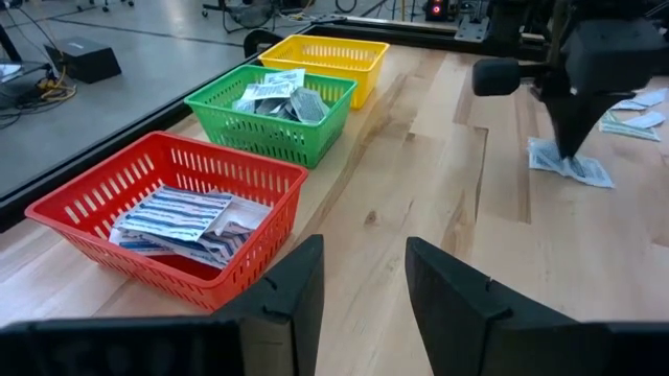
So is the red basket at [175, 161] left of the fingers, or right of them?
Answer: Should be left.
left shift needed to align gripper with the green basket at [286, 140]? Return a boolean.
Answer: True
How far ahead along the tool axis is the green basket at [286, 140] from the TCP? Round it.
Answer: Approx. 22 cm.
remaining end effector advance to the red basket at [175, 161]? Round it.
Answer: Approximately 19 cm.
